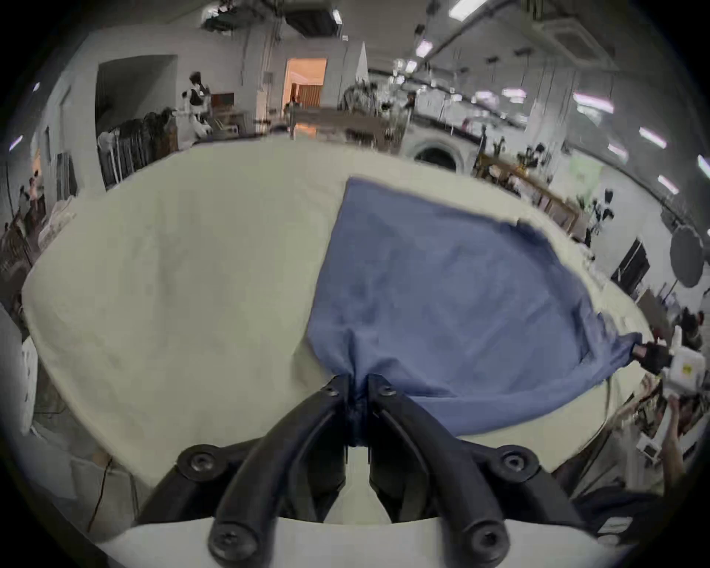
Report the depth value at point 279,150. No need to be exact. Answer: approx. 24 inches
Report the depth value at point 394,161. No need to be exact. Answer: approx. 30 inches
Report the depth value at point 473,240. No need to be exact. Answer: approx. 14 inches
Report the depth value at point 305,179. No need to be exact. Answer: approx. 16 inches
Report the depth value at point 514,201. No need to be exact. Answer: approx. 34 inches
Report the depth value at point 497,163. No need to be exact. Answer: approx. 49 inches
